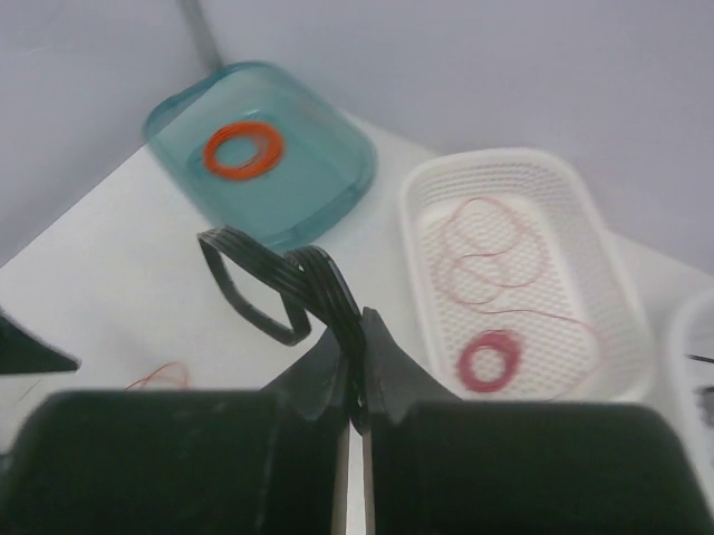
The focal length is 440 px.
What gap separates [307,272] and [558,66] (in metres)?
0.507

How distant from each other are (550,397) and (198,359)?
0.446 metres

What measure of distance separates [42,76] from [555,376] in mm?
841

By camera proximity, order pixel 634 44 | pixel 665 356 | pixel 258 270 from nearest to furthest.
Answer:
pixel 258 270 → pixel 665 356 → pixel 634 44

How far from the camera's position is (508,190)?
0.643m

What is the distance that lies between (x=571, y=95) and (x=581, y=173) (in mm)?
118

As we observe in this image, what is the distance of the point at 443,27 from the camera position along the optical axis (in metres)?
0.541

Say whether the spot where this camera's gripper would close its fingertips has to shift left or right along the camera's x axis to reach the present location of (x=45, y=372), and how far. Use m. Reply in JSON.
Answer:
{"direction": "left", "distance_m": 0.272}

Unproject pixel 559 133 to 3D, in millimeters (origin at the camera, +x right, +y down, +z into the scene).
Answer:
(261, -182, 560)

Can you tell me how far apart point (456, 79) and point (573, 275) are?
1.014 feet

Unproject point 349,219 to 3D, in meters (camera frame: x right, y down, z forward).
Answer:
(-0.013, -0.083, 0.667)

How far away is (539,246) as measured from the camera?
616 millimetres

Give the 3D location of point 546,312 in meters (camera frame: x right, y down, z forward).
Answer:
(0.246, 0.052, 0.568)

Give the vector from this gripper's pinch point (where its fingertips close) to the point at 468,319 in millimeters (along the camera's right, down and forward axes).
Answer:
(145, 43, 421)

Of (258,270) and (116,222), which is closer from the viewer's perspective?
(258,270)

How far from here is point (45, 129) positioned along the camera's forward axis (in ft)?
2.256

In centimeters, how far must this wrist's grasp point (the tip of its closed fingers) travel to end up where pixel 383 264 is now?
47.7

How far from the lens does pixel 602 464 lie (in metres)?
0.031

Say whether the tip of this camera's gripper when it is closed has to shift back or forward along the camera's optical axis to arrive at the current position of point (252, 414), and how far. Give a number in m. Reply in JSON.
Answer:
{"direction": "back", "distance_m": 0.115}

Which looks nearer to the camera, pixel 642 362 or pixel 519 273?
pixel 642 362

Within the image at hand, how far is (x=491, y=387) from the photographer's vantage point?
52.2cm

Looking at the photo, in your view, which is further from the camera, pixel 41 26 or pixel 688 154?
pixel 41 26

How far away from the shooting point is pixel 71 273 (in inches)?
25.69

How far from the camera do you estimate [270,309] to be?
23.87 inches

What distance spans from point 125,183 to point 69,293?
0.692 feet

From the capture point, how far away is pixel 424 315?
0.491 metres

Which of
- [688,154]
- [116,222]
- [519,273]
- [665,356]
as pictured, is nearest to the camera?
[665,356]
